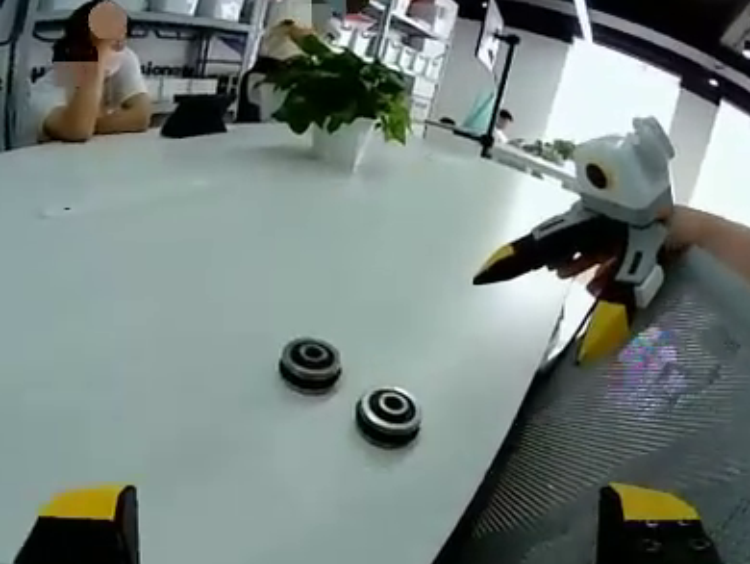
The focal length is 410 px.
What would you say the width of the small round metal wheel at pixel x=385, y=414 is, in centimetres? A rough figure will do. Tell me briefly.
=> About 4 centimeters.
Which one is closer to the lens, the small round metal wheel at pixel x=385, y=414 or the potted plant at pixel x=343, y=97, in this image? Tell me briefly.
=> The small round metal wheel is in front.
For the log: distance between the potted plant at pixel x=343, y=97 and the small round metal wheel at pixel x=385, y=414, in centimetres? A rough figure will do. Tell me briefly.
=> The distance is about 79 centimeters.
